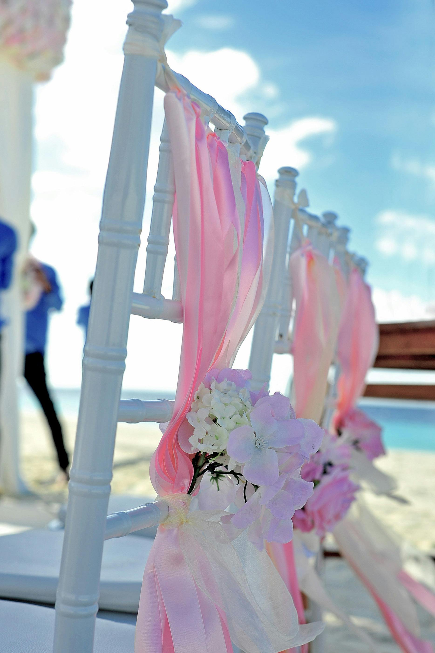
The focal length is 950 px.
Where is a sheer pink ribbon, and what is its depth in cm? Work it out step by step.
Location: (313, 328)
Endpoints: (310, 418), (314, 249)
Size in the image = sqrt((314 - 310)^2 + (418 - 249)^2) = 169 px
True size ≈ 26.3 cm
Distance = focal length * true size / size in the image = 950 * 26.3 / 169 = 147.8 cm
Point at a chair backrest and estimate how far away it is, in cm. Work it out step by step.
Location: (282, 275)
Endpoints: (259, 387), (296, 171)
Size in the image = sqrt((296 - 259)^2 + (387 - 171)^2) = 219 px
True size ≈ 32.0 cm
Distance = focal length * true size / size in the image = 950 * 32.0 / 219 = 138.8 cm
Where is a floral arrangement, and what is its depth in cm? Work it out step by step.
Location: (249, 456)
Endpoints: (216, 369), (280, 542)
Size in the image = sqrt((280 - 216)^2 + (542 - 369)^2) = 184 px
True size ≈ 18.9 cm
Distance = focal length * true size / size in the image = 950 * 18.9 / 184 = 97.6 cm
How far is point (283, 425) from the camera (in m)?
0.97
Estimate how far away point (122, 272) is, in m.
0.93
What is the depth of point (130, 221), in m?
0.93
